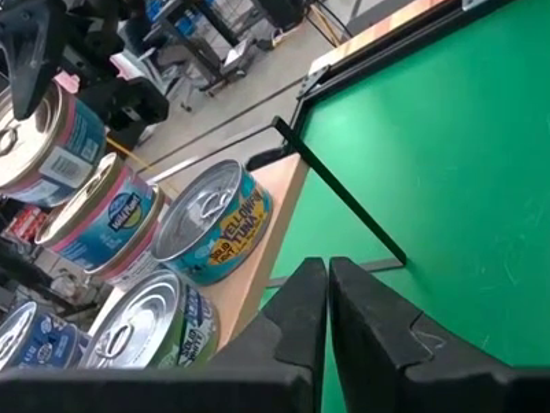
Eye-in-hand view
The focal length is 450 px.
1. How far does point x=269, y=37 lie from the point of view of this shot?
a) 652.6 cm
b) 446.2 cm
b) 446.2 cm
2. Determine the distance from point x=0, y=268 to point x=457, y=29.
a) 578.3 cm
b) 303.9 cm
b) 303.9 cm
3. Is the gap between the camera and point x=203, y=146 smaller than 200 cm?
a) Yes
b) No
b) No
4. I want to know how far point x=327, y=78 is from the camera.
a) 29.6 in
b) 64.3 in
a) 29.6 in
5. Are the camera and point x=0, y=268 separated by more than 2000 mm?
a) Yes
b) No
a) Yes
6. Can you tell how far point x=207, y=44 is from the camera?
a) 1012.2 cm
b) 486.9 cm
b) 486.9 cm
